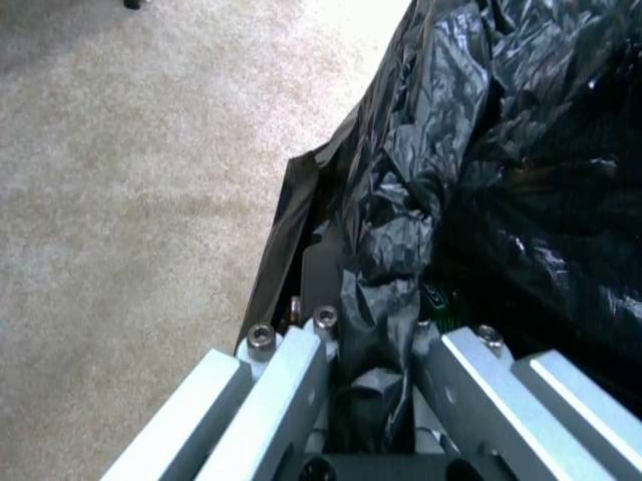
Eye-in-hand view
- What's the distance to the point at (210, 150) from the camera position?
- 500 mm, roughly.
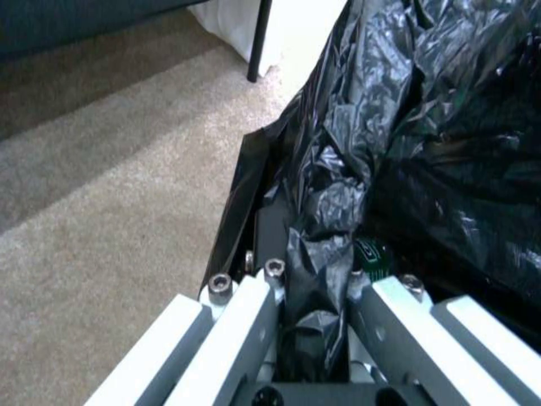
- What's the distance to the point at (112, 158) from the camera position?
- 451 mm, roughly.
